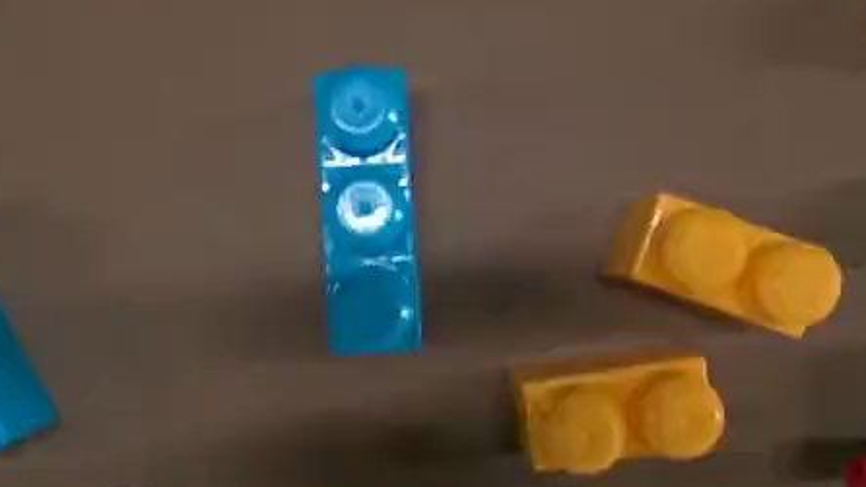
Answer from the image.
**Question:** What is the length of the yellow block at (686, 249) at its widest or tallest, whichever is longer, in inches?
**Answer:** 2.9

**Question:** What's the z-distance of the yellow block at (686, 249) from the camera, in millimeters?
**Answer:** 233

